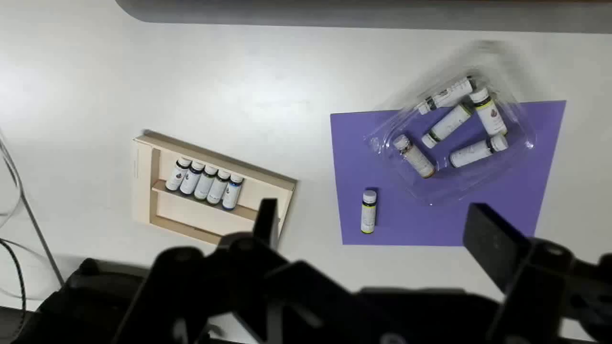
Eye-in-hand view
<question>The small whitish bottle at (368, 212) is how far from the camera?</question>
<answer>roughly 59 cm</answer>
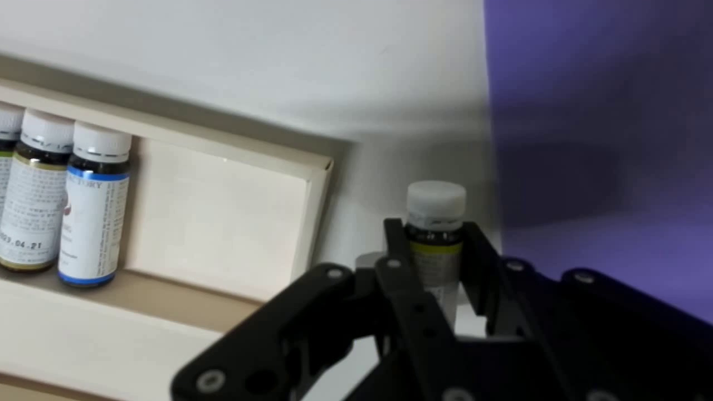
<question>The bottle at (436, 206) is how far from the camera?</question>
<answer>roughly 15 cm</answer>
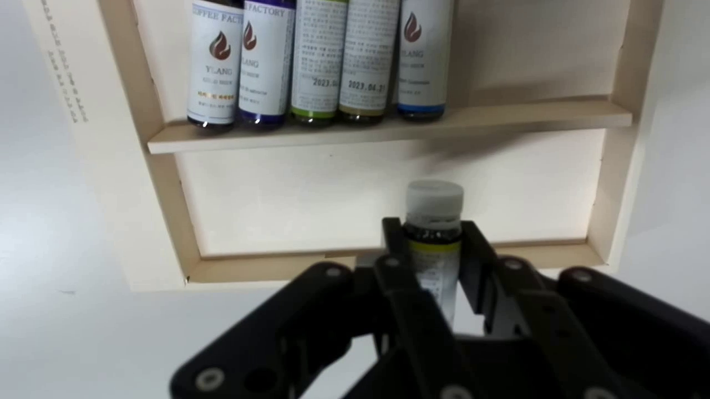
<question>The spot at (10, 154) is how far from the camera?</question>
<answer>roughly 24 cm</answer>
